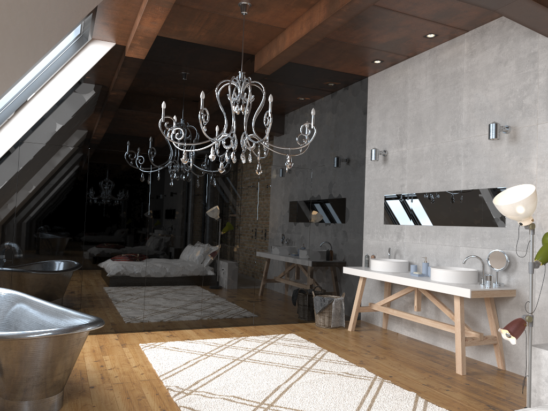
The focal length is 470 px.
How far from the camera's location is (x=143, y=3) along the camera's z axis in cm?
417

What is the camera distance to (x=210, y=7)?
4.66m

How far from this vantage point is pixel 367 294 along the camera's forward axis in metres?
6.37

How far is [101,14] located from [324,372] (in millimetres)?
3865

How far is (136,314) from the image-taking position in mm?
5273

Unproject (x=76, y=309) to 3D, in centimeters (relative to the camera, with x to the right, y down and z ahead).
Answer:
(-209, 110, 502)

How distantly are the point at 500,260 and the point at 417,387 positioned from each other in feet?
4.74

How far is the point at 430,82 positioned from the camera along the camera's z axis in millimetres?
5475

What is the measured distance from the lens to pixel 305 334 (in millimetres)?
5512

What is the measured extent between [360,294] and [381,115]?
2361 mm

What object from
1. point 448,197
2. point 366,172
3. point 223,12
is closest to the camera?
point 223,12

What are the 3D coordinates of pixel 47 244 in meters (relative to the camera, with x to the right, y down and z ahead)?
(-2.35, 0.40, 4.92)

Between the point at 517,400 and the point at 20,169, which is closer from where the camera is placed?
the point at 517,400

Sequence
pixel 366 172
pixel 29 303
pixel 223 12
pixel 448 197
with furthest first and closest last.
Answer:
pixel 366 172 > pixel 448 197 > pixel 223 12 > pixel 29 303

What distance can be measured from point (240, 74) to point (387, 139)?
8.01 ft

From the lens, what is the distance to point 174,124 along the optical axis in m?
4.27

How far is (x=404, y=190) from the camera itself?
580cm

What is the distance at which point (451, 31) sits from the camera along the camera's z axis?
5007 millimetres

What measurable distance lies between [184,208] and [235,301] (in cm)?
128

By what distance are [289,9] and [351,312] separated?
3.92m

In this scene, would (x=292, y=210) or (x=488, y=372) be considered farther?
(x=292, y=210)

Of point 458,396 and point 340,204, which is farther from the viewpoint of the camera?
point 340,204

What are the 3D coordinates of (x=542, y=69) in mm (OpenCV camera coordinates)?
(2372, -1196, 4185)
